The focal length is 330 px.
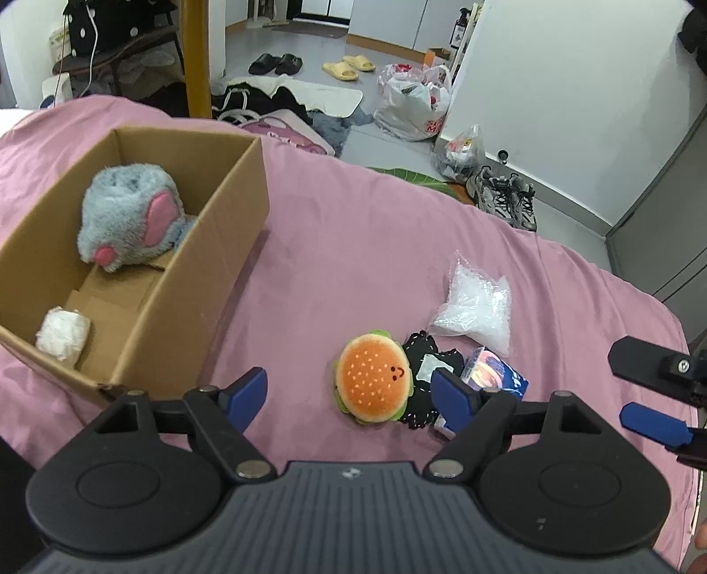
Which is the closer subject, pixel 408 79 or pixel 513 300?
pixel 513 300

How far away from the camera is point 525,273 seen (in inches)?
11.60

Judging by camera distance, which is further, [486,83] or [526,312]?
[486,83]

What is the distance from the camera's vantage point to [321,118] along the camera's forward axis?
3.804 feet

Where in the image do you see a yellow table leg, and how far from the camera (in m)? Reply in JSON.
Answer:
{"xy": [197, 58], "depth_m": 0.647}

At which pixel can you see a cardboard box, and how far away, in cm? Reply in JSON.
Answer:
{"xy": [230, 230], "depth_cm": 19.5}

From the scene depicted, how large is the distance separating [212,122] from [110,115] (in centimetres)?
18.9

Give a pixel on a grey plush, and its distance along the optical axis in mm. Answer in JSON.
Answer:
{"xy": [128, 217], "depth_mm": 189}

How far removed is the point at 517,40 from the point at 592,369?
1098 millimetres

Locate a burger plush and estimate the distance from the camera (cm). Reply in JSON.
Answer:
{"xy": [372, 376], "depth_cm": 20.0}

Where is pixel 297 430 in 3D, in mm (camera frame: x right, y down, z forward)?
(-33, 86, 195)

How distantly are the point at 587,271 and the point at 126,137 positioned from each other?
0.492m

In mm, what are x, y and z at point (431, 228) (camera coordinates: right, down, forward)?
(78, -65, 308)

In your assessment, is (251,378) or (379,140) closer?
(251,378)

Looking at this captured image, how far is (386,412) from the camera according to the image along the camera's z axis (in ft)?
0.638

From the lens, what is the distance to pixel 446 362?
230mm

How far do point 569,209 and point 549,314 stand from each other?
3.979ft

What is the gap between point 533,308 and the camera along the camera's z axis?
10.78 inches

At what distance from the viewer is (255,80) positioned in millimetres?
1274

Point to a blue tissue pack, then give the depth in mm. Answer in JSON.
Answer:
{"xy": [495, 373], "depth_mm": 213}

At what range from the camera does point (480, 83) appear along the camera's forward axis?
0.925 meters

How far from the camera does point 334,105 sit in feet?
4.053
